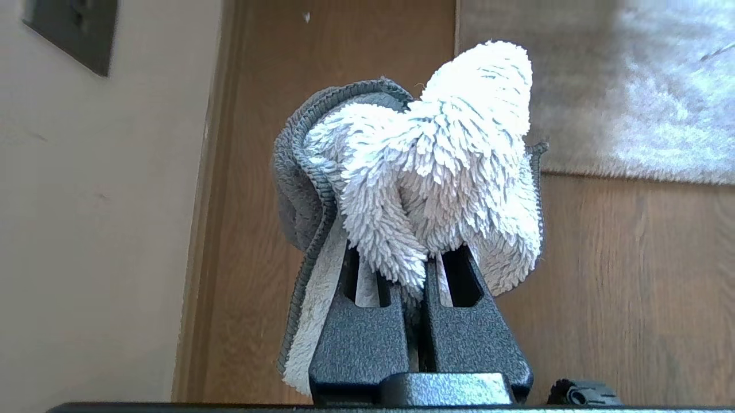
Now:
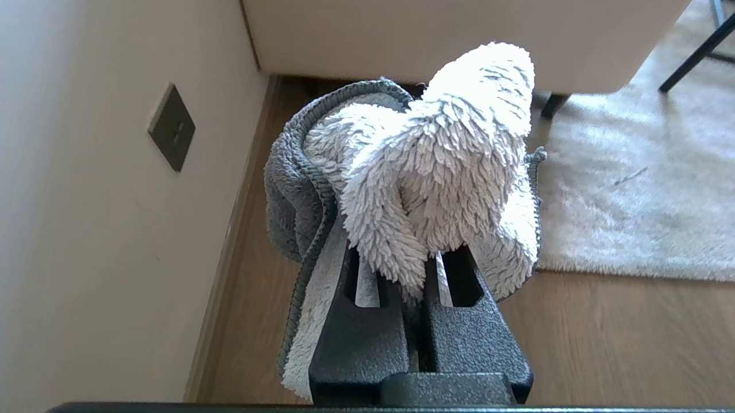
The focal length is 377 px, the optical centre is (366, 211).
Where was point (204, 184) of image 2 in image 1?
[157, 82]
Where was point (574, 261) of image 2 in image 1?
[625, 165]
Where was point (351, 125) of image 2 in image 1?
moved
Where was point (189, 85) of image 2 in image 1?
out of view
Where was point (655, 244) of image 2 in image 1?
[732, 142]
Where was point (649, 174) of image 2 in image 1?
out of view
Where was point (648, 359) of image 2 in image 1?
[684, 276]
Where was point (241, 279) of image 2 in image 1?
[231, 185]
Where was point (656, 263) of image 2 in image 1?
[727, 167]
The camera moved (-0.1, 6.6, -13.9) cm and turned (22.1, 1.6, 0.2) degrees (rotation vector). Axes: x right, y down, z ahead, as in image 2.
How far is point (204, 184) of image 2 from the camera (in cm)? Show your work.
Match in image 1: (157, 82)
Lens distortion: small
Without the rotation = (157, 82) rotated by (-22.1, -1.6, -0.2) degrees = (154, 232)
Shift in x = 154 - 204 = -50 px
Pixels from centre = 154 - 366 = -212 px
Depth = (focal length × move right - pixels from centre × move ahead) / shift = (377 × (-0.1) - (-212) × (-13.9)) / (-50) = (-37.7 - 2946.8) / (-50) = -2984.5 / (-50) = 59.7 cm
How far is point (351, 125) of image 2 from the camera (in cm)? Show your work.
Match in image 1: it moved, so can't triangulate
Depth by eye ≈ 11.7 cm
